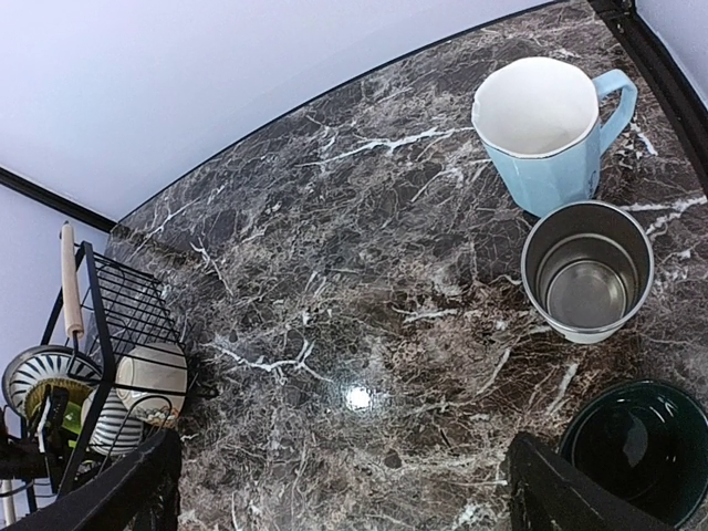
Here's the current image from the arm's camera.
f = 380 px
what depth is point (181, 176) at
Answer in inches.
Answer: Point (181, 176) appears at a camera distance of 29.1 inches.
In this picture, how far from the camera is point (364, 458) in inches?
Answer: From where the picture was taken, point (364, 458) is about 11.7 inches away.
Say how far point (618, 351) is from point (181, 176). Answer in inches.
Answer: The vector from point (618, 351) to point (181, 176) has a length of 31.1 inches.
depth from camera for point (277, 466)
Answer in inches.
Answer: The range from the camera to point (277, 466) is 13.5 inches.
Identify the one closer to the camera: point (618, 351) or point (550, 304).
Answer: The nearer to the camera, of point (618, 351) and point (550, 304), is point (618, 351).
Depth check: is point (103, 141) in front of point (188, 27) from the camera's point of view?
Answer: no
